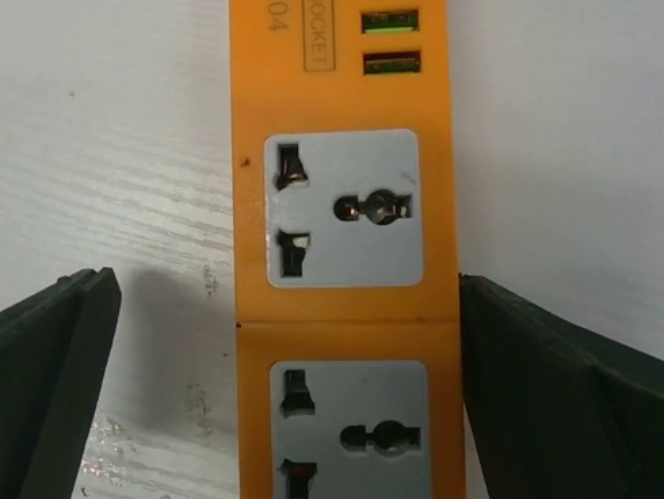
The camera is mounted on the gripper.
How far must I push the gripper forward so the fingertips line up with the yellow plug adapter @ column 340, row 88 (cm)?
Answer:
1.3 centimeters
Side of the yellow plug adapter with respect to the end effector: left or right?
A. right
B. left
Answer:
A. right
